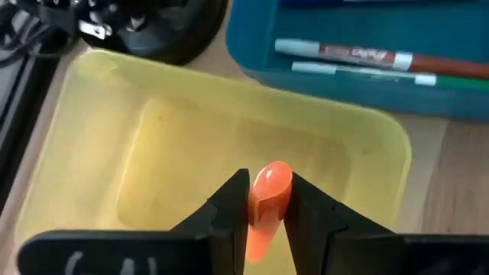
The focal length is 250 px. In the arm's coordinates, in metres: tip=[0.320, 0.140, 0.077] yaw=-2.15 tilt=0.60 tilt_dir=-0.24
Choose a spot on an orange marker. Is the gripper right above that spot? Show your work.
Orange marker: pixel (265, 205)
Where the gripper would land: (268, 182)
Error right in the picture ~ 0.002 m
Error up in the picture ~ -0.008 m
Picture right, in the arm's axes = (cos(yaw), sin(yaw)) = (cos(-2.15), sin(-2.15)) = (-0.547, -0.837)
Picture up, in the arm's axes = (-sin(yaw), cos(yaw)) = (0.837, -0.547)
Move = error right * picture right + error up * picture up = 0.002 * (-0.547, -0.837) + (-0.008) * (0.837, -0.547) = (-0.008, 0.003) m
Target = tip + move = (0.320, 0.140) + (-0.008, 0.003) = (0.312, 0.143) m
Length of the move = sqrt((-0.008)**2 + 0.003**2) = 0.009 m
Lined up (within 0.02 m)? 0.009 < 0.02, so yes
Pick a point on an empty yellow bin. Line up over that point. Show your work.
Empty yellow bin: pixel (92, 153)
Where the gripper would land: (268, 182)
Error right in the picture ~ -0.136 m
Error up in the picture ~ 0.023 m
Picture right, in the arm's axes = (cos(yaw), sin(yaw)) = (cos(-2.15), sin(-2.15)) = (-0.547, -0.837)
Picture up, in the arm's axes = (-sin(yaw), cos(yaw)) = (0.837, -0.547)
Move = error right * picture right + error up * picture up = -0.136 * (-0.547, -0.837) + 0.023 * (0.837, -0.547) = (0.094, 0.101) m
Target = tip + move = (0.320, 0.140) + (0.094, 0.101) = (0.414, 0.241) m
Length of the move = sqrt(0.094**2 + 0.101**2) = 0.138 m
Lined up to begin with (within 0.02 m)? 0.138 >= 0.02, so no
